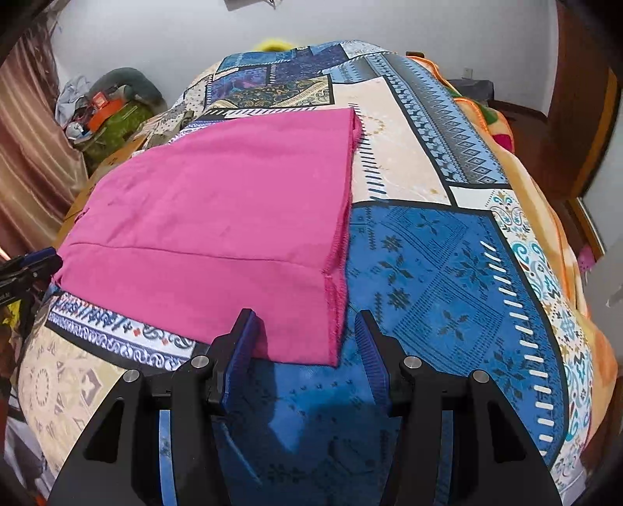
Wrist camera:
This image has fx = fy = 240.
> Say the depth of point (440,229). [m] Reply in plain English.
The estimated depth of point (440,229) from the camera is 0.155 m.
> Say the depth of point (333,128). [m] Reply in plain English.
The estimated depth of point (333,128) from the camera is 0.233 m.
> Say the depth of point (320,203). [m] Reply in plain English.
The estimated depth of point (320,203) from the camera is 0.169 m.
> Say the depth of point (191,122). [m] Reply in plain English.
The estimated depth of point (191,122) from the camera is 0.295 m.
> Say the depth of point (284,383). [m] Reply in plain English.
The estimated depth of point (284,383) from the camera is 0.102 m.
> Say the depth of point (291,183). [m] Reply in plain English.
The estimated depth of point (291,183) from the camera is 0.183 m.
